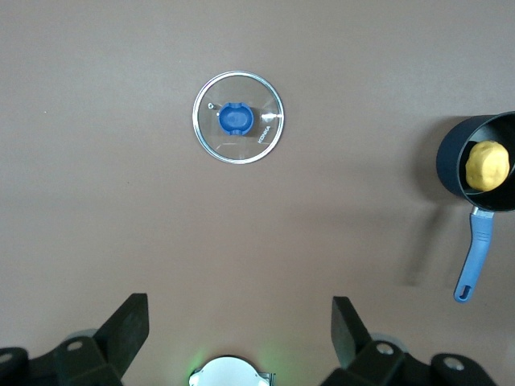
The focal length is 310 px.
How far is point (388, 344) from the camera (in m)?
0.107
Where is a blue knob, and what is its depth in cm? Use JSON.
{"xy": [235, 116], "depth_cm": 54.1}
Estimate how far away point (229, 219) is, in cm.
64.5
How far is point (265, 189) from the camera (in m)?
0.627
